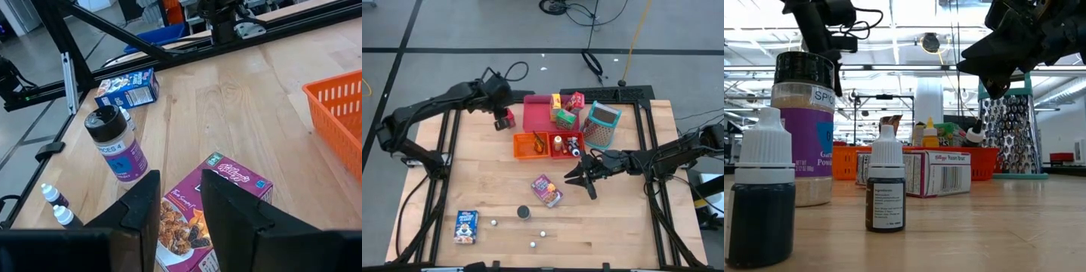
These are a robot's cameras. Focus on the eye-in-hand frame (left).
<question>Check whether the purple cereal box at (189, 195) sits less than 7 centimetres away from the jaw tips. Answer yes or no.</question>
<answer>No</answer>
